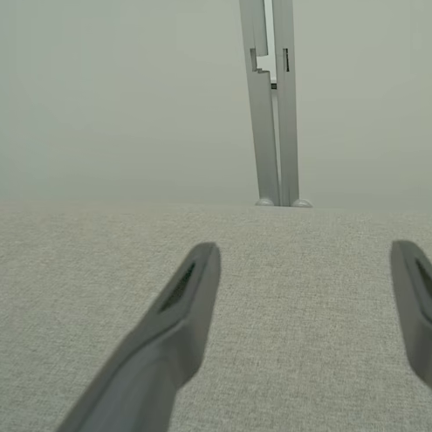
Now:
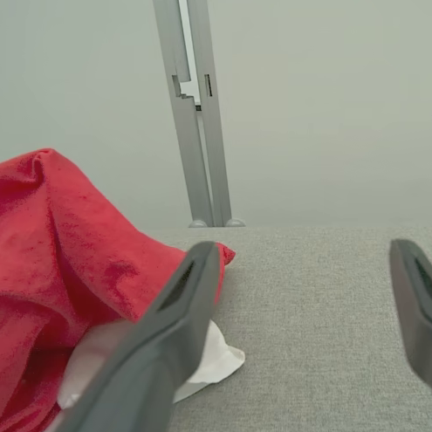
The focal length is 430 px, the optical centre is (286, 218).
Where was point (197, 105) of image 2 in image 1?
[273, 83]
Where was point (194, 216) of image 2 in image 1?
[261, 195]
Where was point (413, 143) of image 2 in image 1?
out of view
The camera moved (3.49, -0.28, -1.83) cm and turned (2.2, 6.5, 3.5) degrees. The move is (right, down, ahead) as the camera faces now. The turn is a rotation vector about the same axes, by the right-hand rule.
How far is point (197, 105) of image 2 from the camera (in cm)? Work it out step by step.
In image 1: (273, 83)
Lens distortion: small
With the camera's turn undone = (273, 83) rotated by (-2.2, -6.5, -3.5) degrees = (216, 102)
Shift in x = 216 - 197 = 19 px
Pixels from centre = 216 - 286 = -70 px
Depth = (focal length · move right - pixels from centre · move ahead) / shift = (430 · 3.49 - (-70) · (-1.83)) / 19 = (1500.7 - 128.1) / 19 = 1372.6 / 19 = 72.2 cm
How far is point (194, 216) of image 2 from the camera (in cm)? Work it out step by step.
In image 1: (261, 195)
Lens distortion: small
With the camera's turn undone = (261, 195) rotated by (-2.2, -6.5, -3.5) degrees = (211, 214)
Shift in x = 211 - 194 = 17 px
Pixels from centre = 211 - 286 = -75 px
Depth = (focal length · move right - pixels from centre · move ahead) / shift = (430 · 3.49 - (-75) · (-1.83)) / 17 = (1500.7 - 137.25) / 17 = 1363.45 / 17 = 80.2 cm
